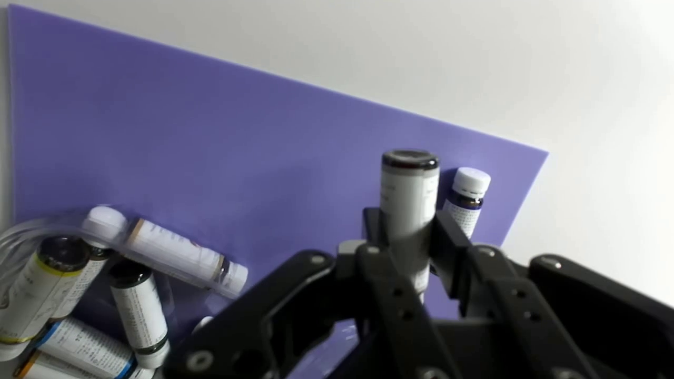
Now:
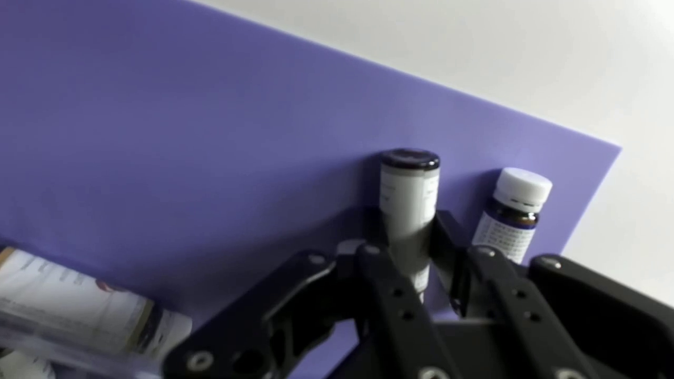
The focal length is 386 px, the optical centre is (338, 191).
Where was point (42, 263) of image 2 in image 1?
[160, 228]
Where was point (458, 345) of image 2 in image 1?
on the gripper
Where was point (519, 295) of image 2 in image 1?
on the gripper
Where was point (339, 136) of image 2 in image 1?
[344, 147]
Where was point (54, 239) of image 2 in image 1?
[165, 214]
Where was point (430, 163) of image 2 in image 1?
moved
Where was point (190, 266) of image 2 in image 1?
[247, 233]
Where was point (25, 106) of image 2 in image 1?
[155, 133]
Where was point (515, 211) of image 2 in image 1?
[466, 198]
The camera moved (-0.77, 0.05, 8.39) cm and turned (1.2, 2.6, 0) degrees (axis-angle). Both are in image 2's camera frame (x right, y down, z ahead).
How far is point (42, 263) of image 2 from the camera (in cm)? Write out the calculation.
Same point in image 1: (160, 228)
Lens distortion: small
With the camera's turn undone = (160, 228) rotated by (-1.2, -2.6, 0) degrees = (138, 237)
Shift in x = 138 - 42 = 96 px
Pixels from centre = 138 - 338 = -200 px
Depth = (focal length * move right - pixels from centre * move ahead) / shift = (386 * (-0.77) - (-200) * 8.39) / 96 = (-297.22 - (-1678)) / 96 = 1380.78 / 96 = 14.4 cm
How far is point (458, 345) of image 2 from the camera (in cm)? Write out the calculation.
Same point in image 1: it moves with the camera, so can't triangulate
Estimated depth ≈ 8.8 cm
